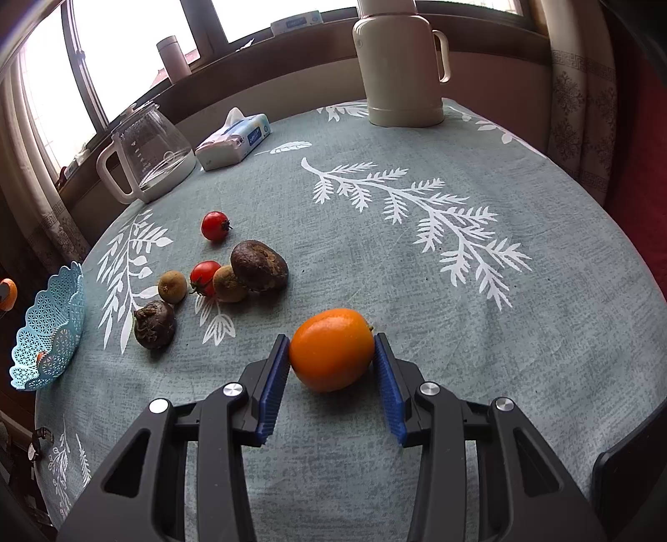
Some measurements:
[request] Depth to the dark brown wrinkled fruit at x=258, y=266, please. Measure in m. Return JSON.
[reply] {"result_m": 0.152}
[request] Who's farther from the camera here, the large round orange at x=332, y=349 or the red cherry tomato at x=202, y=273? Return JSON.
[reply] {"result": "red cherry tomato"}
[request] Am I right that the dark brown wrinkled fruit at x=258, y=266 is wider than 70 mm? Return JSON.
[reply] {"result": false}
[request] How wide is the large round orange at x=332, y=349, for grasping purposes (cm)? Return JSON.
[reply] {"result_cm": 3.8}
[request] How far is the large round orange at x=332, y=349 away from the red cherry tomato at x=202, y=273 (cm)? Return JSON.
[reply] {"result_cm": 12.3}
